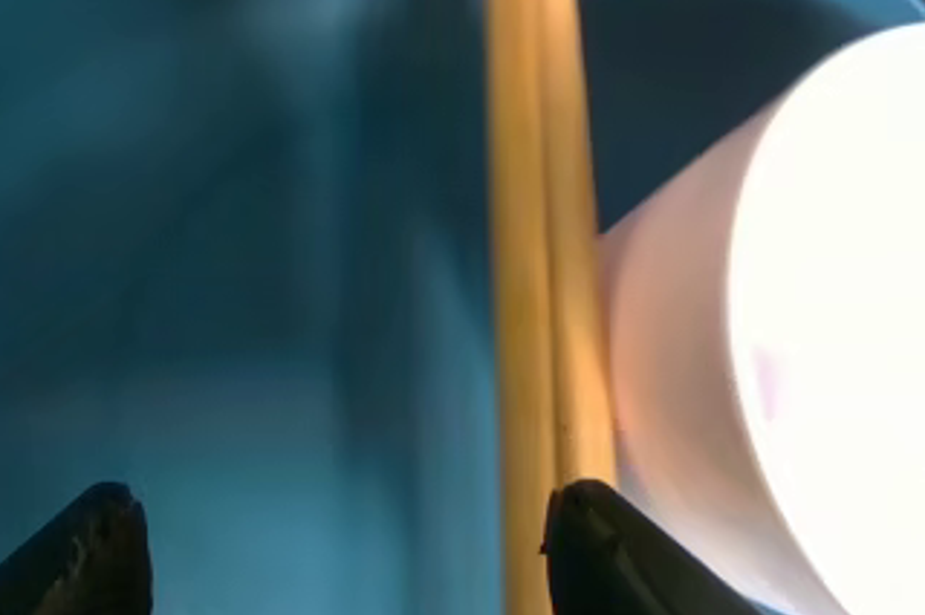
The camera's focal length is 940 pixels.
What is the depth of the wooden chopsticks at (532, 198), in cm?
12.7
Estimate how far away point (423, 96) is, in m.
0.182
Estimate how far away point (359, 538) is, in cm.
16.5
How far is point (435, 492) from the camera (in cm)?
17.0
